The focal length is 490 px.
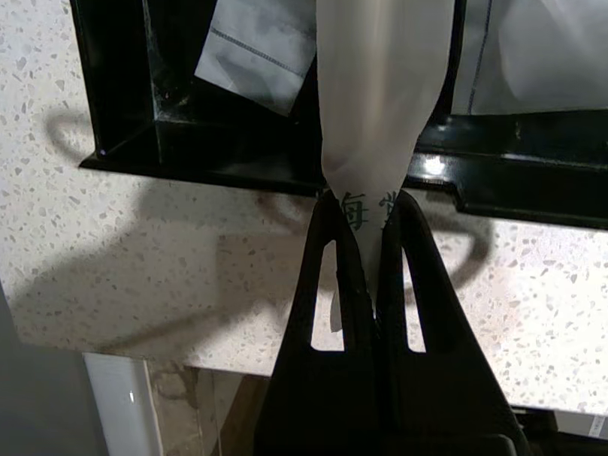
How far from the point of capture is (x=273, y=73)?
0.18m

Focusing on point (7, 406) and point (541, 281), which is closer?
point (541, 281)

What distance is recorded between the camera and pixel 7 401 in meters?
1.18

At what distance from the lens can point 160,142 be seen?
18.5 centimetres

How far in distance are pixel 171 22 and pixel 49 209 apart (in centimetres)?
11.9

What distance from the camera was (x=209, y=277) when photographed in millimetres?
246

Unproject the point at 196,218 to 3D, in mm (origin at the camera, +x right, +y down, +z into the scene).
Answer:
(-51, -4, 232)

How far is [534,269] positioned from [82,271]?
0.22 metres

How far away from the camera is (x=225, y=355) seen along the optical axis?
26.8 cm

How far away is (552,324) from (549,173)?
0.09 metres

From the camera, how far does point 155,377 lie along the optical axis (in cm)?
66.5

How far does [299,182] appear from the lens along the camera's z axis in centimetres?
16.2

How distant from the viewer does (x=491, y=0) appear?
14.8 centimetres

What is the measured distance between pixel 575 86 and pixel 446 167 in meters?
0.05

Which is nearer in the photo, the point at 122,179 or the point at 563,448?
the point at 122,179

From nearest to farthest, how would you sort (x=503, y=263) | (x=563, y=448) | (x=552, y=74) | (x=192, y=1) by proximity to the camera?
(x=552, y=74)
(x=192, y=1)
(x=503, y=263)
(x=563, y=448)

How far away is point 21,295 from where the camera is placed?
0.892 ft

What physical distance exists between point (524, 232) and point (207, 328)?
16.5 cm

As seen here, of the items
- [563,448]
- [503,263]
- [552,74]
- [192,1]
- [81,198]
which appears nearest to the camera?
[552,74]

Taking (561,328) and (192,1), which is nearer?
(192,1)

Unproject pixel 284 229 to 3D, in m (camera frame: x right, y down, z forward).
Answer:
(-0.009, 0.001, 0.226)

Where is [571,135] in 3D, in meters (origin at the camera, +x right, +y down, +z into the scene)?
(0.099, -0.034, 0.175)

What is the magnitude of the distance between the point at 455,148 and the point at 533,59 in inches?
1.77
